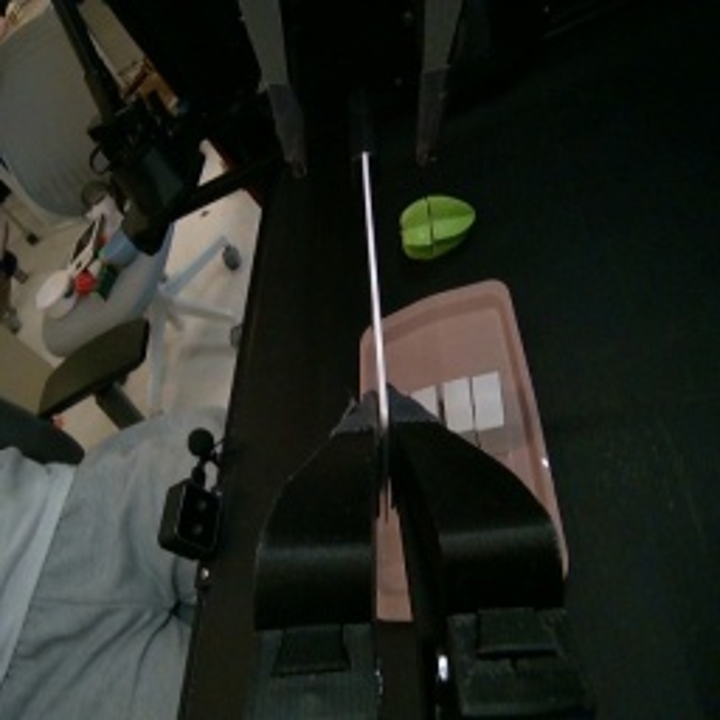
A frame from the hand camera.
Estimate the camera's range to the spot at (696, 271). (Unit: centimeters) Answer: 34.0 centimetres.
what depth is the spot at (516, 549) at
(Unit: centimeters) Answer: 7.4 centimetres.
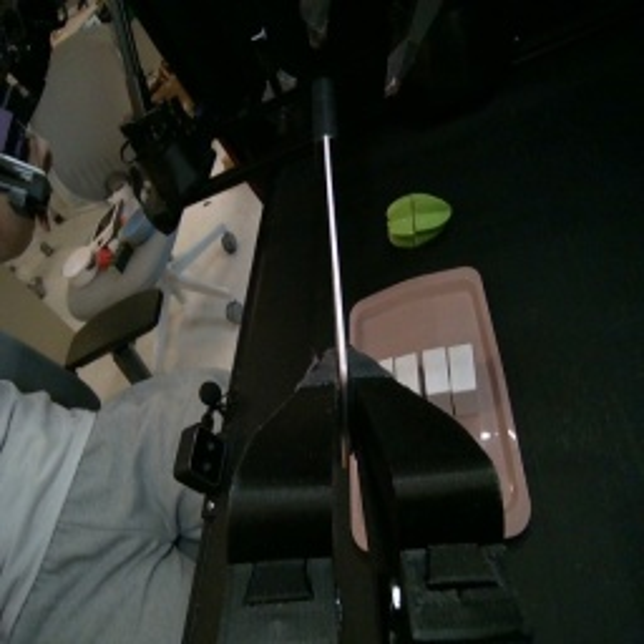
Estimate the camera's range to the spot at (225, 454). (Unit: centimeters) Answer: 42.6 centimetres.
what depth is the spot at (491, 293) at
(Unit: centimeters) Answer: 39.9 centimetres.
